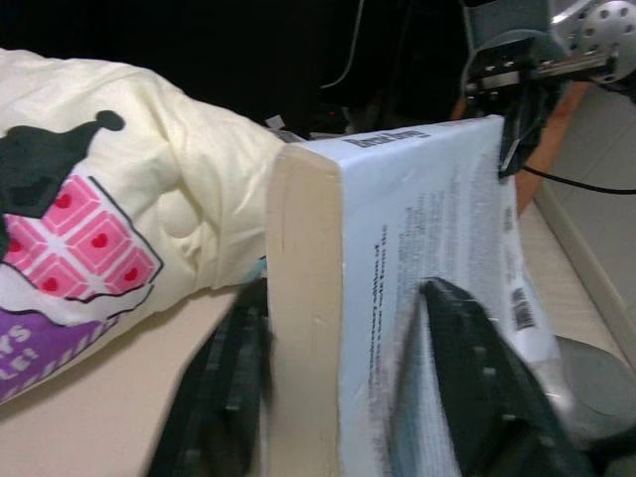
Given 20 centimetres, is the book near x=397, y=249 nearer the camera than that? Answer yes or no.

yes

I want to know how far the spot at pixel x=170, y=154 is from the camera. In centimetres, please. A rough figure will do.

approx. 28 centimetres

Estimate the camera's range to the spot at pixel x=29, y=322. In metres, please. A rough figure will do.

approx. 0.21 metres

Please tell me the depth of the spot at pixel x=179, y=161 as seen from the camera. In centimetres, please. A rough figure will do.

approx. 28 centimetres

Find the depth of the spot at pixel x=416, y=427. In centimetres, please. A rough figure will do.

approx. 11 centimetres

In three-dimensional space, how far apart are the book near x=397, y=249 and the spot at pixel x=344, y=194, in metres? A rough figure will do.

approx. 0.03 metres

